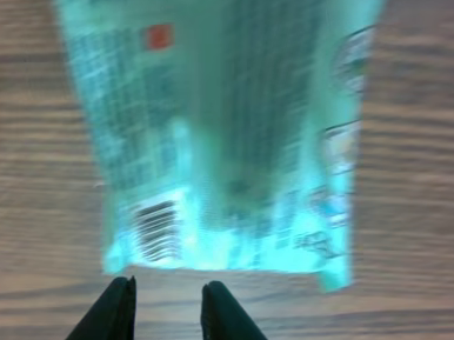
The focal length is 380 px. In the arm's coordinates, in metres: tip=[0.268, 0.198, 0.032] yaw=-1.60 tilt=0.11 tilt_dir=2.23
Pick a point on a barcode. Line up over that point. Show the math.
Barcode: at (166, 226)
Going straight down, the gripper lands at: (177, 248)
Offset right in the image: about -0.003 m
Offset up in the image: about 0.008 m
Image right, in the arm's axes = (cos(yaw), sin(yaw)) = (cos(-1.60), sin(-1.60)) = (-0.029, -1.000)
Image up, in the arm's axes = (-sin(yaw), cos(yaw)) = (1.000, -0.029)
Move = offset right * image right + offset up * image up = -0.003 * (-0.029, -1.000) + 0.008 * (1.000, -0.029) = (0.008, 0.003) m
New position = tip + move = (0.268, 0.198) + (0.008, 0.003) = (0.276, 0.201) m
Distance to move = sqrt(0.008^2 + 0.003^2) = 0.009 m
Lined up before the move (within 0.02 m)? 0.009 < 0.02, so yes
